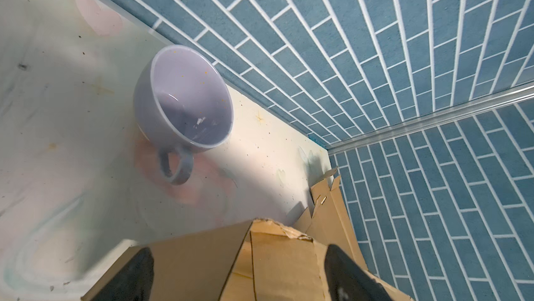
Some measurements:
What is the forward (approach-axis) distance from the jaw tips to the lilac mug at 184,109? about 23.0cm
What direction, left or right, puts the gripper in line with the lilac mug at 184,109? left
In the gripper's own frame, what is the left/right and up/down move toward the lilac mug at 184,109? 7.3cm left and 2.4cm down
